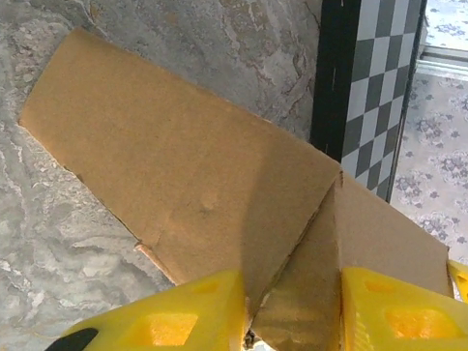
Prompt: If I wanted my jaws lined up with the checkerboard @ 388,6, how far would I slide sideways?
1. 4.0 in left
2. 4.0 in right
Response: 2.

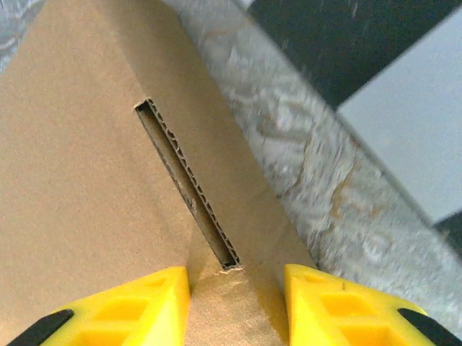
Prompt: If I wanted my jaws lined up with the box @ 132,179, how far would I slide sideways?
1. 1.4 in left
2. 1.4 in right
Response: 1.

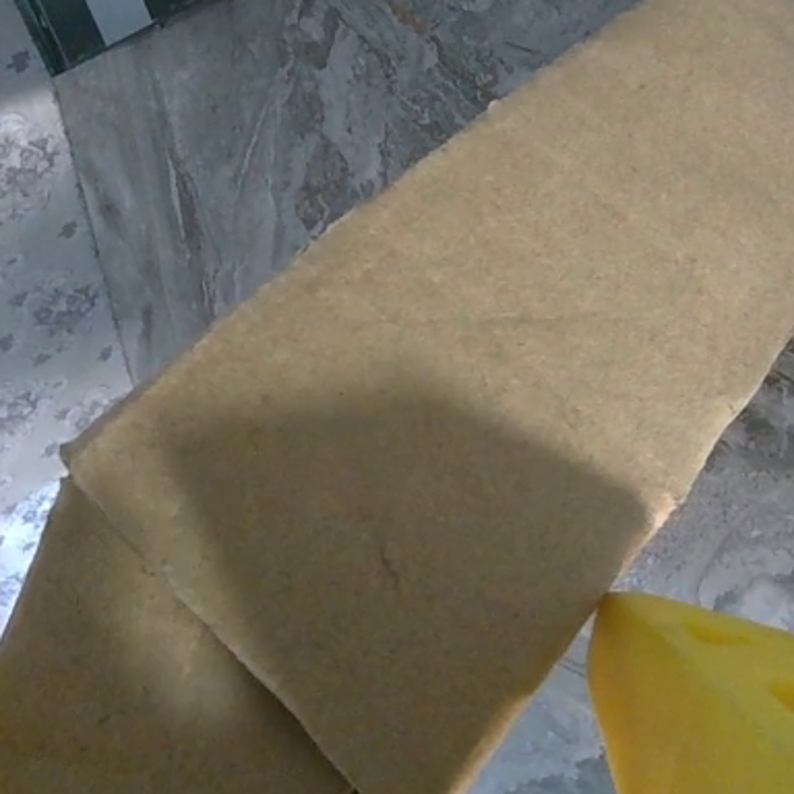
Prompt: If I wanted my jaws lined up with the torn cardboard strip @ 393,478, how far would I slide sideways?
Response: 0.4 in right

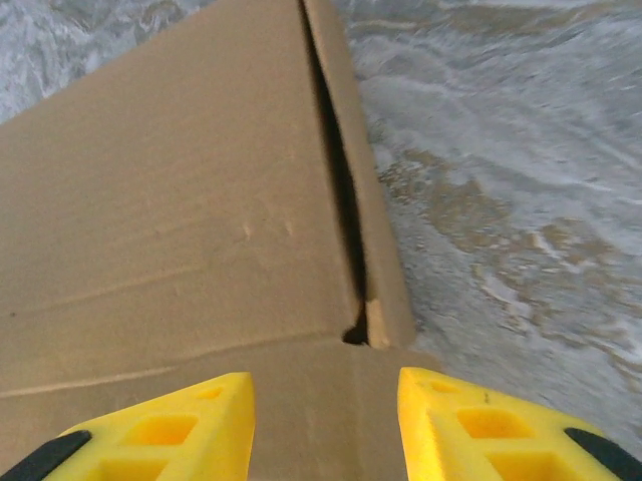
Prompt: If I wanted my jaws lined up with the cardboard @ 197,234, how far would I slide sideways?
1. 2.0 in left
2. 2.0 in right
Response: 1.

